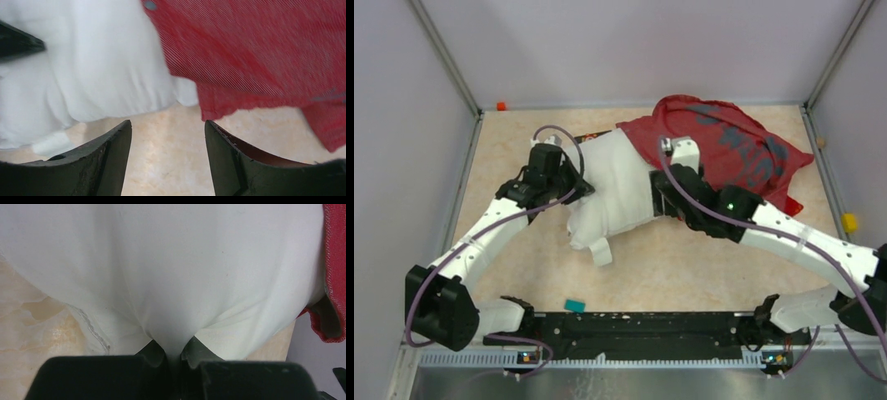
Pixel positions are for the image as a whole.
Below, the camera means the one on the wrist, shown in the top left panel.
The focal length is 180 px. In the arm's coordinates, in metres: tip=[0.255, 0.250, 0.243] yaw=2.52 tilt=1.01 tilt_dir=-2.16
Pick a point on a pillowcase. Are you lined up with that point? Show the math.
Pillowcase: at (265, 53)
Going straight down, the gripper lands at: (175, 124)
Gap right in the picture ≈ 0.098 m
Gap up in the picture ≈ 0.071 m
Picture right, in the arm's axes = (cos(yaw), sin(yaw)) = (cos(2.52), sin(2.52)) = (-0.813, 0.582)
Picture up, in the arm's axes = (-sin(yaw), cos(yaw)) = (-0.582, -0.813)
Move = gap right · picture right + gap up · picture up = 0.098 · (-0.813, 0.582) + 0.071 · (-0.582, -0.813) = (-0.121, -0.001) m
Target = tip + move = (0.255, 0.250) + (-0.121, -0.001) = (0.134, 0.249) m
Distance to move = √((-0.121)² + (-0.001)²) = 0.121 m
Lined up (within 0.02 m)? 0.121 ≥ 0.02, so no
